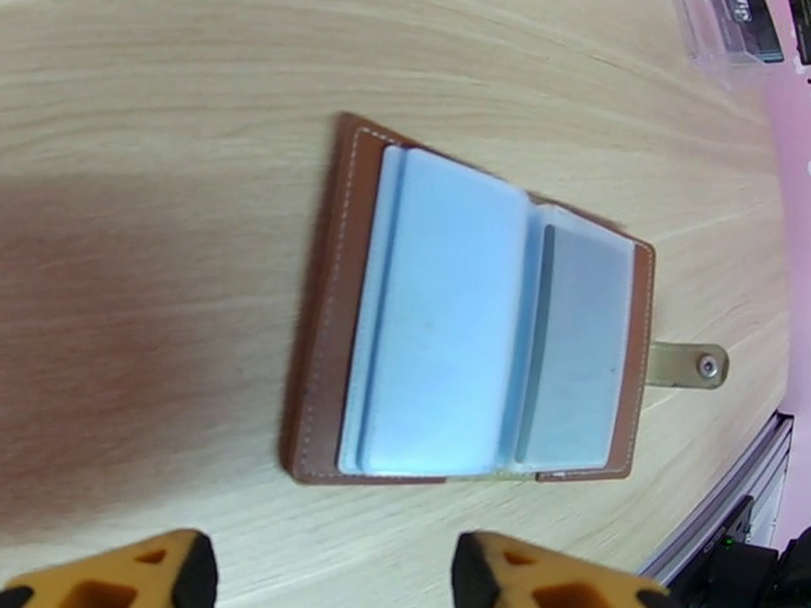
Input: The gripper needs to line up with the card holder seen at (339, 442); what side-to-side move does that take?
Output: right by 0.2 centimetres
Input: Robot, how far forward along the tool axis is the card holder seen at (339, 442) from your fingertips?
Output: 5.2 centimetres
